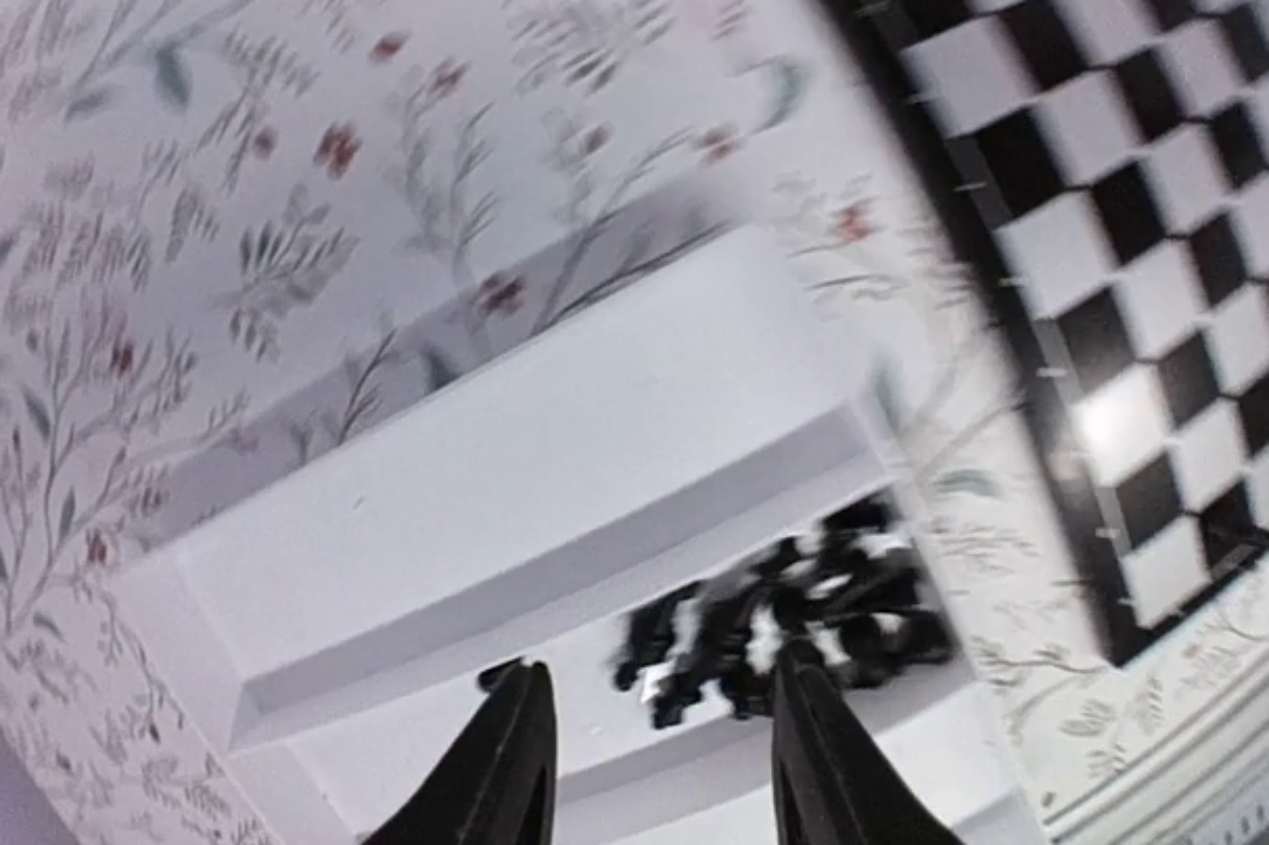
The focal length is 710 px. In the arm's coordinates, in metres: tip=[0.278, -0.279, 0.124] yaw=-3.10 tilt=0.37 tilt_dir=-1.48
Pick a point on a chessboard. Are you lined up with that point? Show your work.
Chessboard: pixel (1090, 40)
Spot straight below the gripper: (675, 466)
Gap right in the image ≈ 0.142 m
Gap up in the image ≈ 0.141 m
Image right, in the arm's axes = (cos(yaw), sin(yaw)) = (cos(-3.10), sin(-3.10)) = (-0.999, -0.042)
Image up, in the arm's axes = (-sin(yaw), cos(yaw)) = (0.042, -0.999)
Move = gap right × image right + gap up × image up = 0.142 × (-0.999, -0.042) + 0.141 × (0.042, -0.999) = (-0.136, -0.147) m
New position = tip + move = (0.278, -0.279) + (-0.136, -0.147) = (0.142, -0.426) m
Length of the move = √((-0.136)² + (-0.147)²) = 0.200 m
Lined up (within 0.02 m)? 0.200 ≥ 0.02, so no
